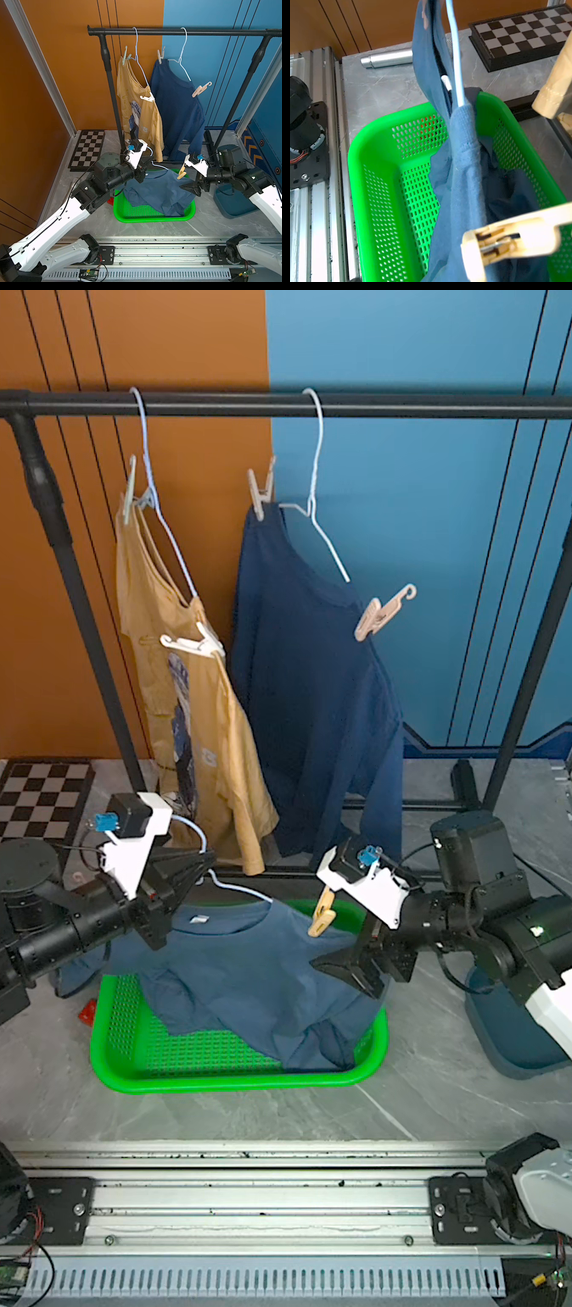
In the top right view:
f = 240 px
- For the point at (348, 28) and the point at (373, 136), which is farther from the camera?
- The farther one is the point at (348, 28).
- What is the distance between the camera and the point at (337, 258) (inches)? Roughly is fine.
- Roughly 16 in from the viewpoint.
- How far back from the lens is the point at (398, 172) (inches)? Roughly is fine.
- The point at (398, 172) sits about 18 in away.
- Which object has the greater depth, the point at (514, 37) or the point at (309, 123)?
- The point at (514, 37), by depth.
